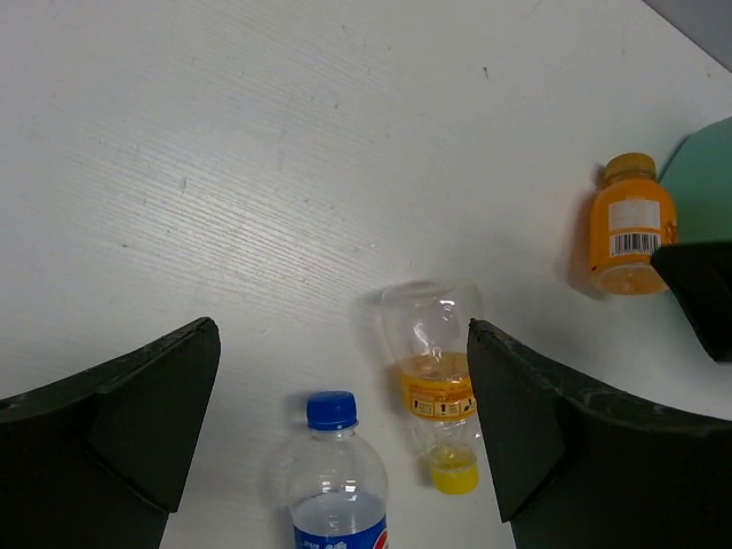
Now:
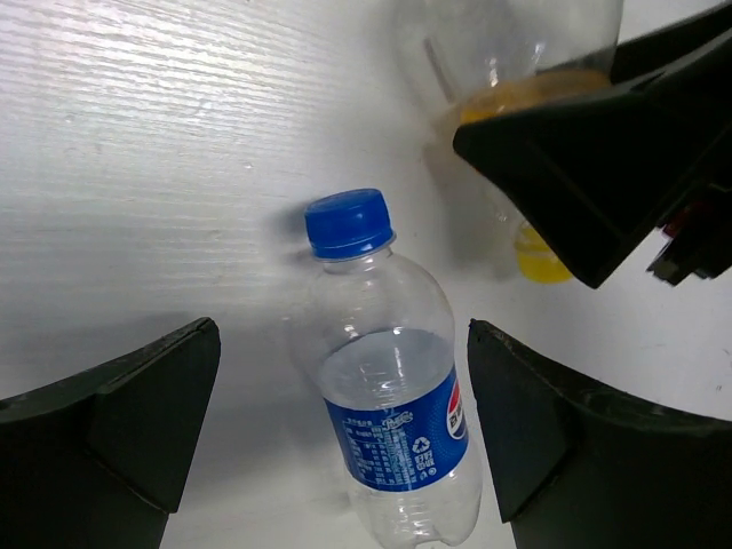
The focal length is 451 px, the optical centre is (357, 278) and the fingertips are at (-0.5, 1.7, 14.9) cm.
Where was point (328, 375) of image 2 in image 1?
[302, 512]
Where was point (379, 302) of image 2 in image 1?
[342, 464]
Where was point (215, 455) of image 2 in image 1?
out of view
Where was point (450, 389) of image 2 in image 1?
[378, 533]
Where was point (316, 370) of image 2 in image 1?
[295, 506]
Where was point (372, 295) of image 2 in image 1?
[338, 459]
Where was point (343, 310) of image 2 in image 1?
[319, 466]
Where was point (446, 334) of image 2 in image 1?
[382, 495]
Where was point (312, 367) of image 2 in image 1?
[293, 504]
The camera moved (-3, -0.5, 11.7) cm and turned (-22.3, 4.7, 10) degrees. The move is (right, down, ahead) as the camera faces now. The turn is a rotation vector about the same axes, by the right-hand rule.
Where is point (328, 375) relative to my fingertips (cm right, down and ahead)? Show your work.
Match in image 1: (302, 512)
Lens distortion: small
Without the rotation = (302, 512) rotated by (22.3, -4.7, -10) degrees = (295, 328)
Shift in y = 328 - 375 = -47 px
Pixels from centre = 328 - 278 = 50 px
Depth = (focal length * move down - pixels from centre * move ahead) / shift = (451 * (-0.5) - 50 * 11.7) / (-47) = (-225.5 - 585) / (-47) = -810.5 / (-47) = 17.2 cm
Right of the camera = (x - centre x) * depth / focal length = (328 - 357) * 17.2 / 451 = -1.1 cm
Down from the camera = (y - centre y) * depth / focal length = (375 - 278) * 17.2 / 451 = 3.7 cm
Offset = (right, down, depth) - fingertips = (-1.1, 3.7, 17.2) - (-0.5, 1.7, 14.9) = (-0.6, 2.0, 2.3) cm
Would the fingertips close on that exact spot? no
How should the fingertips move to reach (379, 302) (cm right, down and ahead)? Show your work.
Match in image 1: (342, 464)
Lens distortion: small
Without the rotation = (342, 464) rotated by (22.3, -4.7, -10) degrees = (323, 283)
Shift in x = 323 - 379 = -56 px
Pixels from centre = 323 - 357 = -34 px
Depth = (focal length * move right - pixels from centre * move ahead) / shift = (451 * (-3) - (-34) * 11.7) / (-56) = (-1353 - (-397.8)) / (-56) = -955.2 / (-56) = 17.1 cm
Right of the camera = (x - centre x) * depth / focal length = (379 - 357) * 17.1 / 451 = 0.8 cm
Down from the camera = (y - centre y) * depth / focal length = (302 - 278) * 17.1 / 451 = 0.9 cm
Offset = (right, down, depth) - fingertips = (0.8, 0.9, 17.1) - (-0.5, 1.7, 14.9) = (1.3, -0.8, 2.2) cm
Would the fingertips close on that exact spot? no
